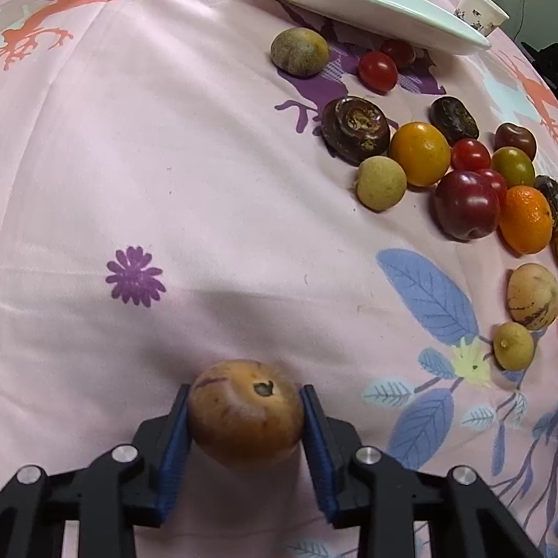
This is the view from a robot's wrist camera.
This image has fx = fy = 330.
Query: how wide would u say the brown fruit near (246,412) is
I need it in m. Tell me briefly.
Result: Something like 0.037 meters.
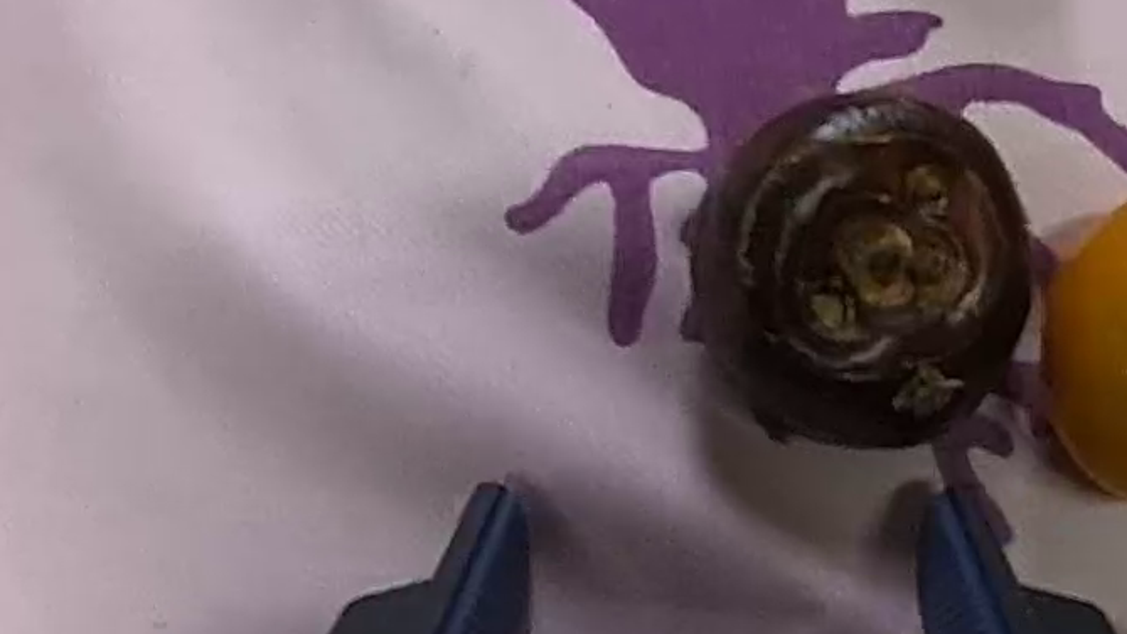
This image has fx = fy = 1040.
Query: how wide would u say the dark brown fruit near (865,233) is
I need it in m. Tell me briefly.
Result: Something like 0.040 meters.
